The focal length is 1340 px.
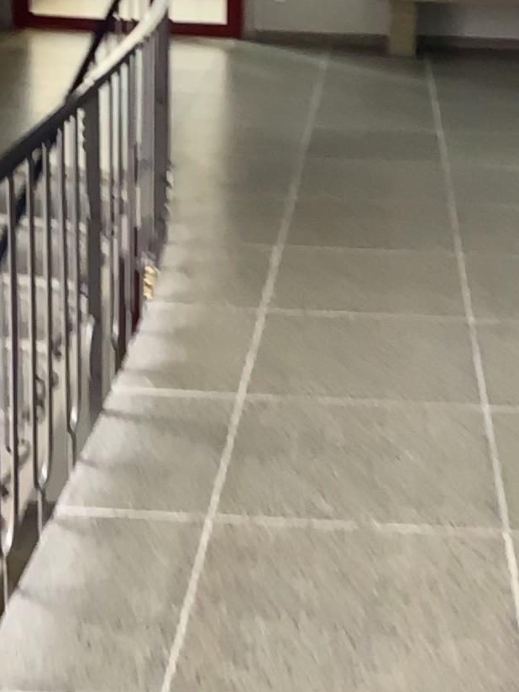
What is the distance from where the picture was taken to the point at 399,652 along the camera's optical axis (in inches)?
107

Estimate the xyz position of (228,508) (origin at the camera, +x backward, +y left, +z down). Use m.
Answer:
(-3.23, 0.07, 0.38)

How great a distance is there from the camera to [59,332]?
10.6 feet

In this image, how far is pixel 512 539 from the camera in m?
3.10

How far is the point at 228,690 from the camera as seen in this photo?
102 inches

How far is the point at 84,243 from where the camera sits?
3.42 metres

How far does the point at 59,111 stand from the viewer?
321cm

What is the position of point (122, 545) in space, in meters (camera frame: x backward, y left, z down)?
(-3.09, 0.31, 0.44)

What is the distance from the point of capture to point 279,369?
157 inches

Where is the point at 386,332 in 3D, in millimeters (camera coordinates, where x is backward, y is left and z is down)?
(-4260, -404, -46)

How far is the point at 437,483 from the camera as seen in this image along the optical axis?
3349 millimetres

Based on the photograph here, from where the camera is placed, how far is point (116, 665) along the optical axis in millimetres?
2672
